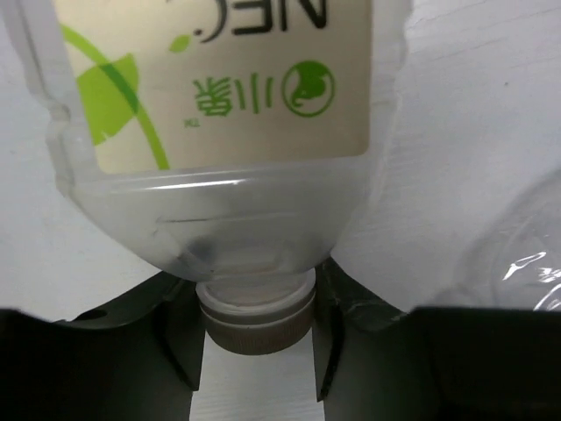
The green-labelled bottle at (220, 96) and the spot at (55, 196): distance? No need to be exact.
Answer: Roughly 0.13 m.
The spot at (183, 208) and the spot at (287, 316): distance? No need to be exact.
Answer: Roughly 0.05 m.
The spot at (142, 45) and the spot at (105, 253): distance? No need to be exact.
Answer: Roughly 0.13 m.
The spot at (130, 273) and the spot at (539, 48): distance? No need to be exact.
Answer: Roughly 0.19 m.
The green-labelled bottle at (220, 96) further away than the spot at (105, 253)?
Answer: no
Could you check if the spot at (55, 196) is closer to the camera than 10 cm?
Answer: no
